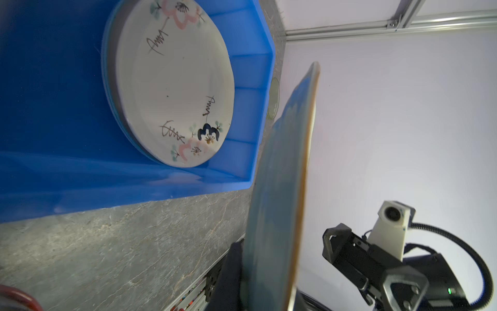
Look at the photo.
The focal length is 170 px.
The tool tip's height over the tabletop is 18.3 centimeters.
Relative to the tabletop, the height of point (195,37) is 3.3 centimeters.
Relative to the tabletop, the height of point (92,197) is 9.8 centimeters.
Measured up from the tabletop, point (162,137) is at 3.9 centimeters.
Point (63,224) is 0.0 centimeters above the tabletop.
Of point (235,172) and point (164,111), point (235,172) is higher.
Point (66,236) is 0.0 centimeters above the tabletop.
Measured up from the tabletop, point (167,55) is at 3.5 centimeters.
